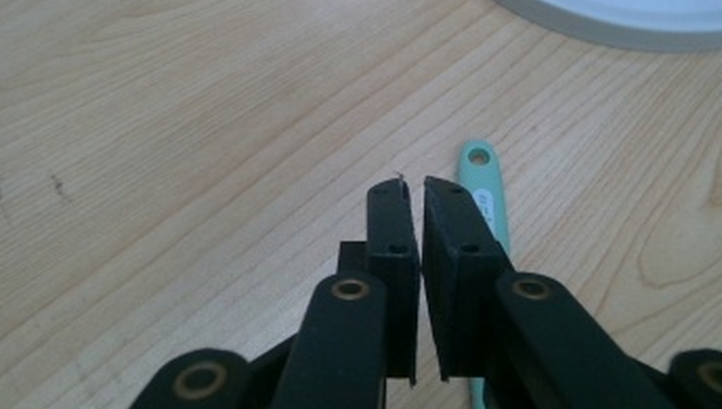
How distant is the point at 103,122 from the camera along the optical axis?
0.194 m

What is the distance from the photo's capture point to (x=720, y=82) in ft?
0.607

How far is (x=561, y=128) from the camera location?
180 mm

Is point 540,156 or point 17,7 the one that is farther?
point 17,7

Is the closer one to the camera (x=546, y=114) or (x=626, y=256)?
(x=626, y=256)

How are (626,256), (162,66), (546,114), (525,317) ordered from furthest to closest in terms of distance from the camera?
1. (162,66)
2. (546,114)
3. (626,256)
4. (525,317)

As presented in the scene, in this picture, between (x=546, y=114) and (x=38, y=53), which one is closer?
(x=546, y=114)

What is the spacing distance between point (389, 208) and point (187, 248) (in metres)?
0.106

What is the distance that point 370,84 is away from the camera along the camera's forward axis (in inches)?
7.63

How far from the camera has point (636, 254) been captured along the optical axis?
15.9 centimetres

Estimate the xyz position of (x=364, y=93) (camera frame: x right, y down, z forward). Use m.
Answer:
(0.001, -0.047, 0.192)

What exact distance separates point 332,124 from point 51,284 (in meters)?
0.120

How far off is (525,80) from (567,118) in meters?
0.024

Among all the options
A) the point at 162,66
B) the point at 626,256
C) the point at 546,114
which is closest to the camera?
the point at 626,256

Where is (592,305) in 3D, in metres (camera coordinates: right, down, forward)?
(0.078, 0.034, 0.153)

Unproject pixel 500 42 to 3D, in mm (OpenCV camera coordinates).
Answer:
(62, -72, 199)

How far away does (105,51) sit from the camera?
20.9 cm

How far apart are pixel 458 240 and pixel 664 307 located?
0.114 m

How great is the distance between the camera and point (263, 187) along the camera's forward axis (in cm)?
17.7

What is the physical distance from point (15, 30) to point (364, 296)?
0.243m

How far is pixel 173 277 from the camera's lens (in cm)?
16.5

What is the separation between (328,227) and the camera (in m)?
0.169

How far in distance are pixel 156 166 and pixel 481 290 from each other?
0.151 metres
